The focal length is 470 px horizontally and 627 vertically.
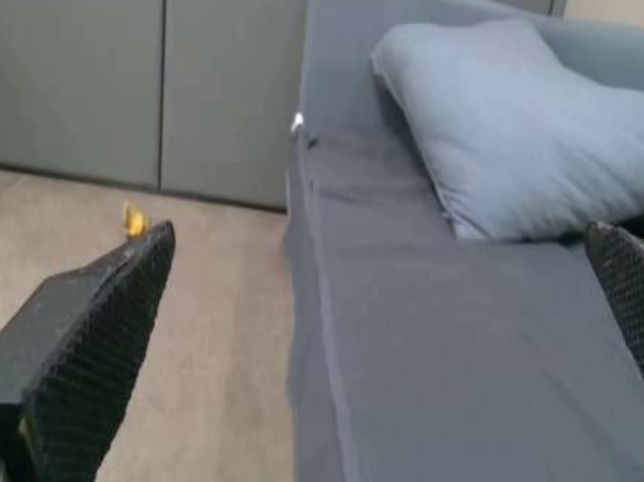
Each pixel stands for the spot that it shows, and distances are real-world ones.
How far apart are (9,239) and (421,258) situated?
3.153 feet

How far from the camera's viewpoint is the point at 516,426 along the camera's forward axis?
358mm

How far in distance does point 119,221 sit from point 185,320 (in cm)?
39.3

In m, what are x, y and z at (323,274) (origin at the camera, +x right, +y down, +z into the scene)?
(0.002, 0.026, 0.493)

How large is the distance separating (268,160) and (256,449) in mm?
815

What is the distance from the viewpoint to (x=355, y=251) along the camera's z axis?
550 mm

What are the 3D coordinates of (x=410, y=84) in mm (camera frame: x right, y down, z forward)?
(177, -233, 916)

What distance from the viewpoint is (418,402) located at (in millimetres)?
358

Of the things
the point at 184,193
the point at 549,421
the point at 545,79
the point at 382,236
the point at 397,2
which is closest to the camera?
the point at 549,421

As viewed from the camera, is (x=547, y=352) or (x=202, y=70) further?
(x=202, y=70)

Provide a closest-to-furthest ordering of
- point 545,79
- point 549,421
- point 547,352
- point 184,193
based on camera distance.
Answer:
point 549,421 < point 547,352 < point 545,79 < point 184,193

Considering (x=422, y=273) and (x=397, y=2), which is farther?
(x=397, y=2)

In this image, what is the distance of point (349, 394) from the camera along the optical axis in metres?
0.354

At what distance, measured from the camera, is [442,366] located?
0.400m

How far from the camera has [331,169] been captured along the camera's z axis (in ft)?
2.540

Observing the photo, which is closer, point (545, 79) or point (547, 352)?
point (547, 352)

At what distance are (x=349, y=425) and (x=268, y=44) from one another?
1.132 metres

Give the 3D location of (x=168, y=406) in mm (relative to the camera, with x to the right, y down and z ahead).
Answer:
(-248, 202, 773)

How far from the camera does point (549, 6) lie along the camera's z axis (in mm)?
1396

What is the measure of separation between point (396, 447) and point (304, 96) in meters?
1.035

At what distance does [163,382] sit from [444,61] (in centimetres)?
67.7

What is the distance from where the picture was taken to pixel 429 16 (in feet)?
3.895

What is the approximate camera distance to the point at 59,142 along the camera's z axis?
4.392 feet
